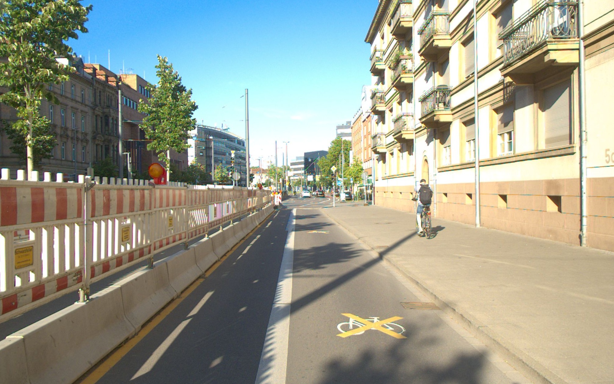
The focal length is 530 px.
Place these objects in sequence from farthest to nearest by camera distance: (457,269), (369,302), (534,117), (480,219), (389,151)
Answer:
(389,151) → (480,219) → (534,117) → (457,269) → (369,302)

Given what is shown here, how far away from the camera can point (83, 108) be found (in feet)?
231

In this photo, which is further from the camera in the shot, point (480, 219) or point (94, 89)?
point (94, 89)

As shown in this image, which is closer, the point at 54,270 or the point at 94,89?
the point at 54,270

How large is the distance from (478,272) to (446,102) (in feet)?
50.6

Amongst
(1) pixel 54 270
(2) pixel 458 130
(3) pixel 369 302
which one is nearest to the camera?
(1) pixel 54 270

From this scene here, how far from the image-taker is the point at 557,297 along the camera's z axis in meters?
7.09

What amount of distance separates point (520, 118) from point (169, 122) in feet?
39.5

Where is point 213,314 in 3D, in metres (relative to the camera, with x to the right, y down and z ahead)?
(-1.21, 1.50, 6.80)

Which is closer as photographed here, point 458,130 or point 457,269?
point 457,269

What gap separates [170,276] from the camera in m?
7.66

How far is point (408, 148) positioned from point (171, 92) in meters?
18.5

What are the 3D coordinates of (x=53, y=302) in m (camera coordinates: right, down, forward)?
(-1.98, 0.82, 4.15)

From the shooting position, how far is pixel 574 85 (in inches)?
511

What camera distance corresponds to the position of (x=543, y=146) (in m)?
14.9

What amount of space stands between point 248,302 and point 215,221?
501 cm

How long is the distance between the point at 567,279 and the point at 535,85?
331 inches

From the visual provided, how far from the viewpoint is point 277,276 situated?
9.68m

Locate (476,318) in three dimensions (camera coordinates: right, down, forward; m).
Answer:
(2.01, 1.43, 6.25)

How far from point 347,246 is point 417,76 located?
18.2m

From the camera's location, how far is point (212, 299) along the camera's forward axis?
7.65 meters

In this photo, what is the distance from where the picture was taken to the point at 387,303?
7.50 meters

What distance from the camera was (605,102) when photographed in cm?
1160
